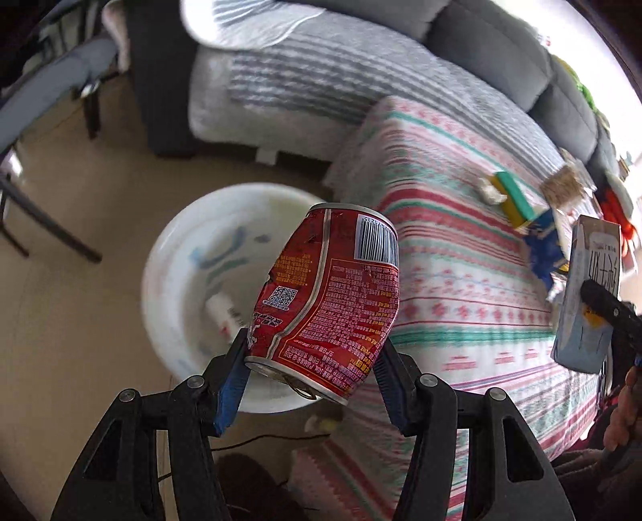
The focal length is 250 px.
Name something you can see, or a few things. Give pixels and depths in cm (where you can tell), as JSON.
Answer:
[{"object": "basin", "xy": [169, 257], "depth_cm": 18.5}, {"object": "floor", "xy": [80, 321]}]

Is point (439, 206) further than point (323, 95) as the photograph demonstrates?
No

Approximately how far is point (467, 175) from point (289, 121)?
0.345 metres

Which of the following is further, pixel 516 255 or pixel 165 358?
pixel 516 255

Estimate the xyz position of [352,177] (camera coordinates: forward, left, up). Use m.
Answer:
(0.399, -0.066, 0.160)

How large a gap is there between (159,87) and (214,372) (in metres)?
0.600

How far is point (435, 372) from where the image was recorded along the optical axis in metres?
0.171

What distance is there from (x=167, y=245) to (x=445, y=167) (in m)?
0.334

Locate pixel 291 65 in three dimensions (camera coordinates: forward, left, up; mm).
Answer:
(319, 39, 360)

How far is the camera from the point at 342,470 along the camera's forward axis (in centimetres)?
22.9

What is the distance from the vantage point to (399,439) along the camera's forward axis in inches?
6.22

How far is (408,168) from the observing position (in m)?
0.260

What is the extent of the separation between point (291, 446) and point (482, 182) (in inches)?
21.66

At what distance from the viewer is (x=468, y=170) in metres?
0.293

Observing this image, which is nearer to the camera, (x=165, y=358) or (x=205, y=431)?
(x=205, y=431)

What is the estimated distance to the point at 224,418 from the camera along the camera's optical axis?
6.8 cm

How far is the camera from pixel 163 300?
0.176 metres

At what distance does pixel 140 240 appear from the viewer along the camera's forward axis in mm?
477
